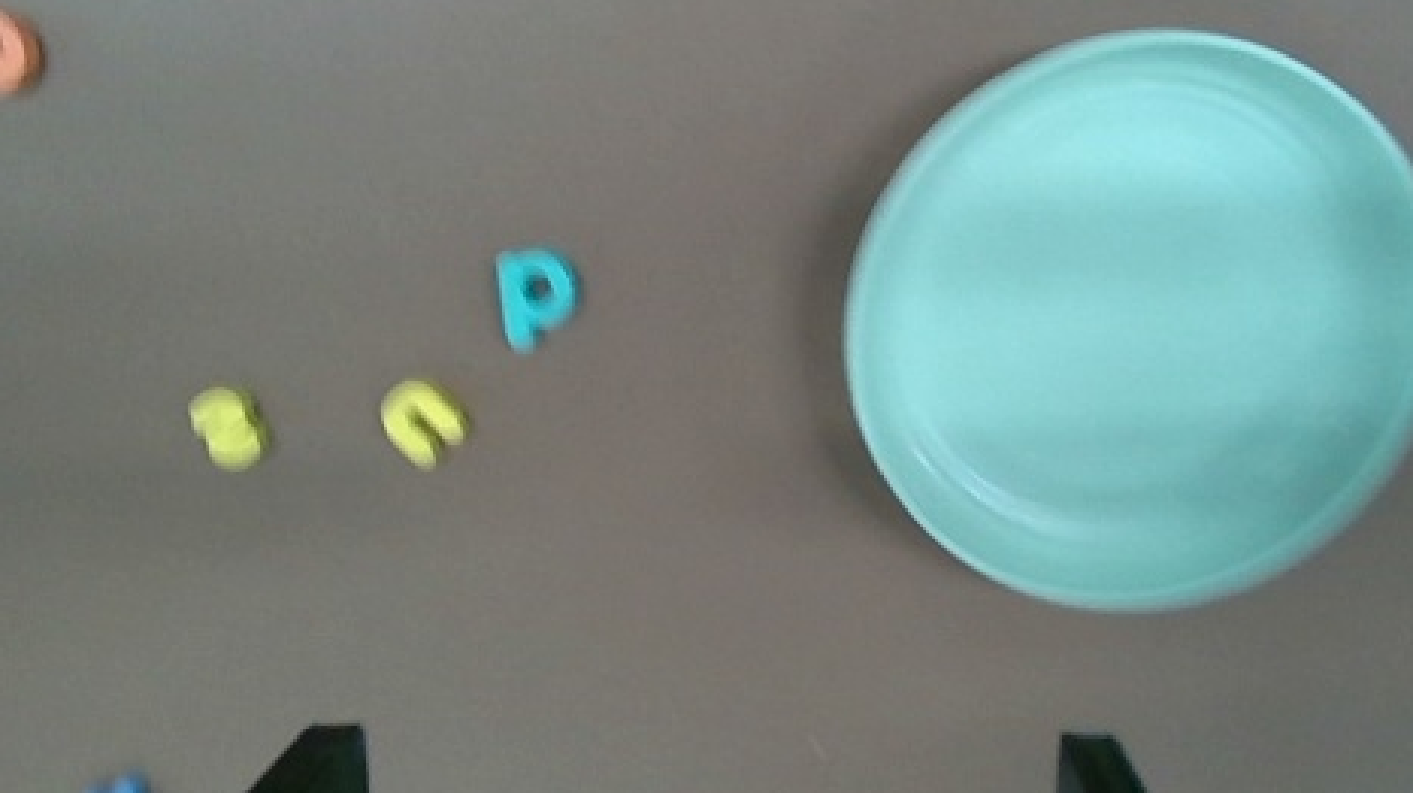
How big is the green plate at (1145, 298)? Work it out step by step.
Actual size ~ 19.6 cm
Opposite edges: (932, 533), (1358, 107)
Apparent size = sqrt((1358 - 932)**2 + (533 - 107)**2) = 602 px
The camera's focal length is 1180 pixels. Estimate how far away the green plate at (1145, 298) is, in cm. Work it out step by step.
Distance = focal length * actual size / apparent size = 1180 * 19.6 / 602 = 38.4 cm
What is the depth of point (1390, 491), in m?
0.431
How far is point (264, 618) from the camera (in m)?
0.444
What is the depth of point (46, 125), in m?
0.393
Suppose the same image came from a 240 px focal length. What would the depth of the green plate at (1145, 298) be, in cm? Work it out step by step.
Distance = focal length * actual size / apparent size = 240 * 19.6 / 602 = 7.8 cm
